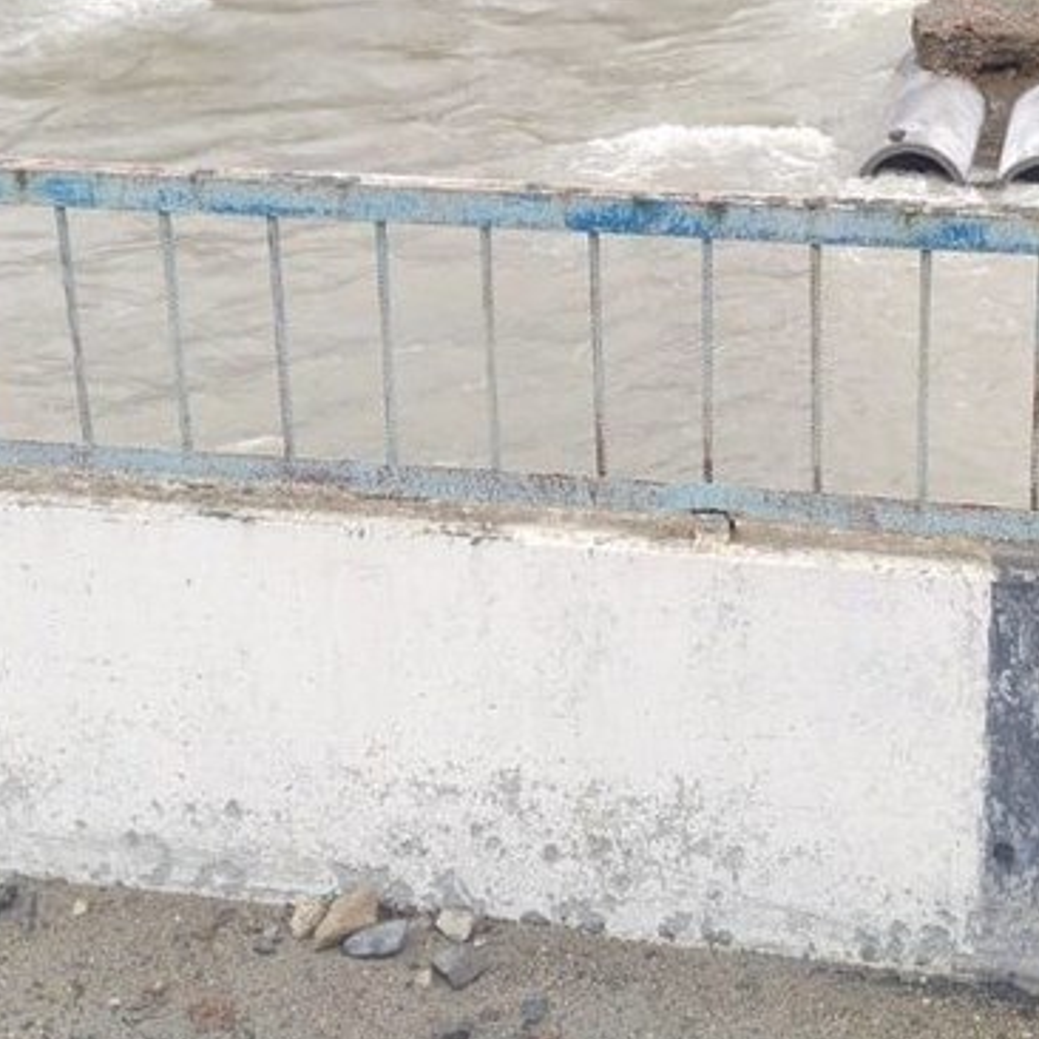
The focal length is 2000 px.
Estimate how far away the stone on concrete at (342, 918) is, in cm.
355.9
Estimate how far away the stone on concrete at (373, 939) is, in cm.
350.8
